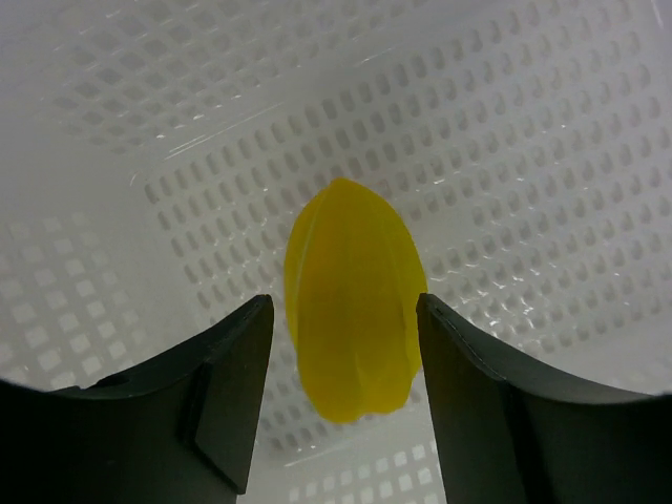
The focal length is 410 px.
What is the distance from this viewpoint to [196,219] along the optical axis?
8.54 inches

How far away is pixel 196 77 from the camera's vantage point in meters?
0.178

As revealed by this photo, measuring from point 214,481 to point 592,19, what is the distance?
234 millimetres

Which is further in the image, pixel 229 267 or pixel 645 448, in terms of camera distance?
pixel 229 267

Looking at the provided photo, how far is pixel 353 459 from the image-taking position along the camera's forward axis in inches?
9.06

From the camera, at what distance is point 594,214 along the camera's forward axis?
20.2cm

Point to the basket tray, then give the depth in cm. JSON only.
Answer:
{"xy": [525, 135], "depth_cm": 19.8}

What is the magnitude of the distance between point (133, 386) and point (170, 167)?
16.7 centimetres

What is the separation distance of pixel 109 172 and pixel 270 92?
90 millimetres

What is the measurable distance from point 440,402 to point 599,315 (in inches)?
6.00

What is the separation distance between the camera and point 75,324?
0.171 metres

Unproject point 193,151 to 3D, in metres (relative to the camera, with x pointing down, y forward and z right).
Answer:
(-0.052, 0.210, -0.076)

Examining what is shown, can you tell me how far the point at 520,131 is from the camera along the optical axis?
0.198 meters

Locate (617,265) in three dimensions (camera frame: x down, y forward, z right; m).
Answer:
(0.006, 0.205, 0.140)

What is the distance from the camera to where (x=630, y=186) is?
198mm

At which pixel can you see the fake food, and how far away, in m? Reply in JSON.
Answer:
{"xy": [353, 300], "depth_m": 0.169}

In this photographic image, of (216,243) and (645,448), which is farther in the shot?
(216,243)

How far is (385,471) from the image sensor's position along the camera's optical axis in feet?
0.703

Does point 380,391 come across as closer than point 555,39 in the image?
Yes
